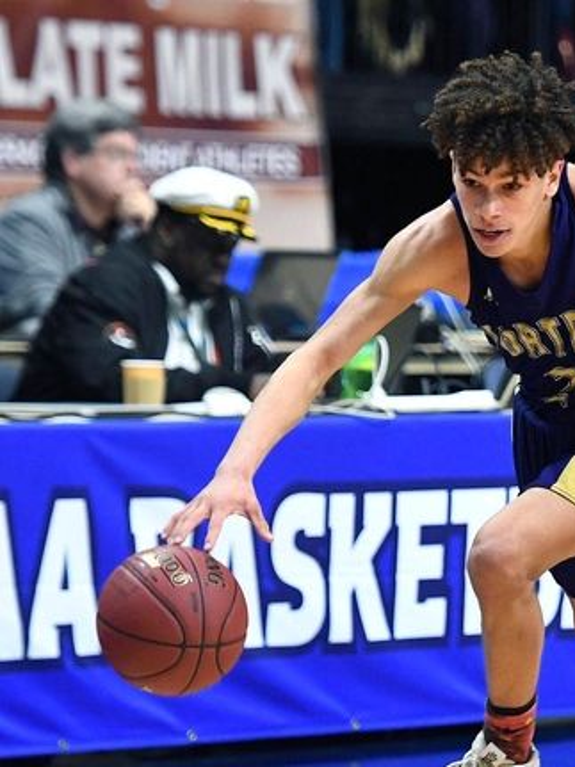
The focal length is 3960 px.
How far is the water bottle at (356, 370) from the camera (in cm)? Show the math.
Endpoints: (369, 341), (356, 400)
True span ≈ 19.9 cm
Span in the image = sqrt((369 - 356)^2 + (400 - 341)^2) = 60 px
Distance = focal length * true span / span in the image = 3960 * 19.9 / 60 = 1313.4 cm
